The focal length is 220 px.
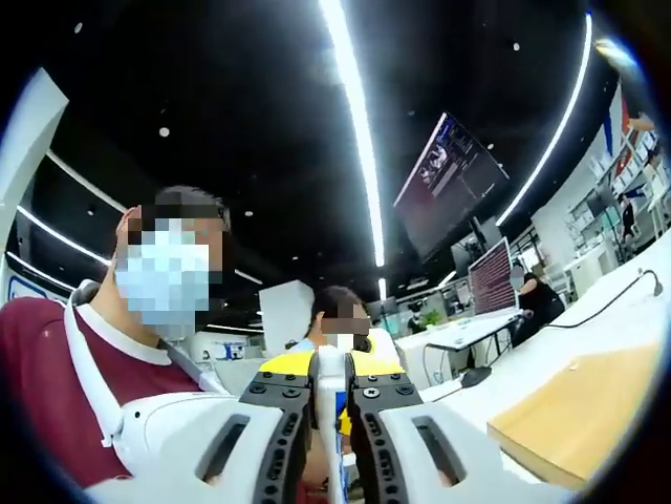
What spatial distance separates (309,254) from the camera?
161.81 inches

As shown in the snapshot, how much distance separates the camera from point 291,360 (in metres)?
0.093

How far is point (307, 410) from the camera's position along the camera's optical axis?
0.064 meters

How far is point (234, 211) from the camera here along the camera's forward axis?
2.780 meters

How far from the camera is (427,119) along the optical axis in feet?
6.657

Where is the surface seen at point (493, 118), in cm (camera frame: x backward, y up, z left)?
(-190.0, 173.0, -208.4)

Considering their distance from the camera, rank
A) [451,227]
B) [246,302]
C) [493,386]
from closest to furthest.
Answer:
1. [493,386]
2. [451,227]
3. [246,302]

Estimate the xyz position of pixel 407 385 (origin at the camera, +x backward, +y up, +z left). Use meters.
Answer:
(-0.069, -0.050, -0.028)

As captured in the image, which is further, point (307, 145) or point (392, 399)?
point (307, 145)

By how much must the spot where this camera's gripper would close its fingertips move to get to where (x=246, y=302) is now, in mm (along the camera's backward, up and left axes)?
(-5253, -1285, 2250)

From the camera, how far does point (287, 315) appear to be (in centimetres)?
463.1

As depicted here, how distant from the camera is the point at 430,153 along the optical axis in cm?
77.9

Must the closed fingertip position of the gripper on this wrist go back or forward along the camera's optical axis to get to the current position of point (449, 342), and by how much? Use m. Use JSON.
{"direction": "forward", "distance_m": 0.468}

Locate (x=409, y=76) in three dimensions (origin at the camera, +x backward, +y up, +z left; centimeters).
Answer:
(-156.4, 172.0, -75.4)

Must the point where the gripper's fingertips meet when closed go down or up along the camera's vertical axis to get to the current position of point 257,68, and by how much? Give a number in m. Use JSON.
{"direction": "up", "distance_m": 1.582}

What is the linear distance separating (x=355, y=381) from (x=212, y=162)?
2573 mm

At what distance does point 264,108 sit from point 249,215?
1590 millimetres

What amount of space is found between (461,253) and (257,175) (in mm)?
2361

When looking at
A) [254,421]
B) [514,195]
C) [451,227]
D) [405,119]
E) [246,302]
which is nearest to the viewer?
[254,421]

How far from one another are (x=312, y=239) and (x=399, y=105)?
2.492m

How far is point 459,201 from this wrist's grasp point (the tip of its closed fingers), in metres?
0.778

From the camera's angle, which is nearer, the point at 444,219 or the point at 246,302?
the point at 444,219

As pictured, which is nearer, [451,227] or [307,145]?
[451,227]

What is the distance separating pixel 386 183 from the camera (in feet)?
9.575

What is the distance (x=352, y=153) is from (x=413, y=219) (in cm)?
162.5

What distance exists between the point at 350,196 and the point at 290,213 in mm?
864

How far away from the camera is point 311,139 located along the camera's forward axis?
2.079 metres
